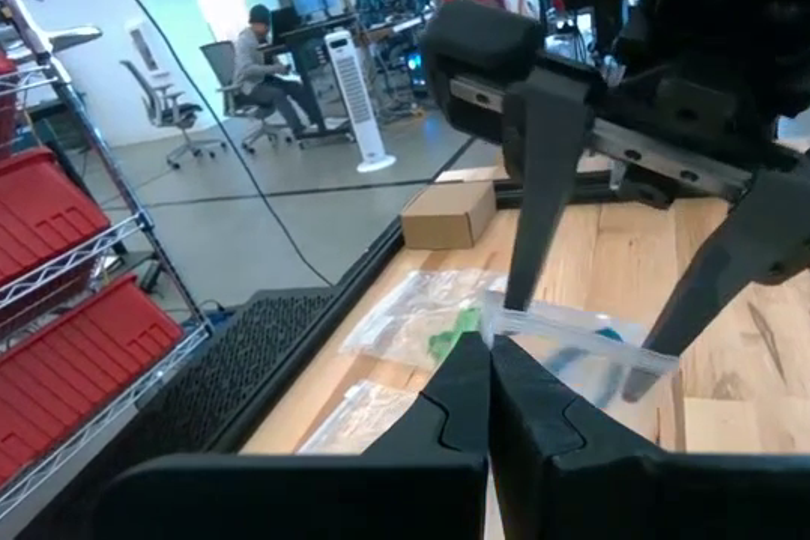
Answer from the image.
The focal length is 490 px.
> Determine the physical width of the cardboard box near 447,215.
12.6 centimetres
> Give me the range from the camera to the cardboard box near 447,215.
64.5 centimetres
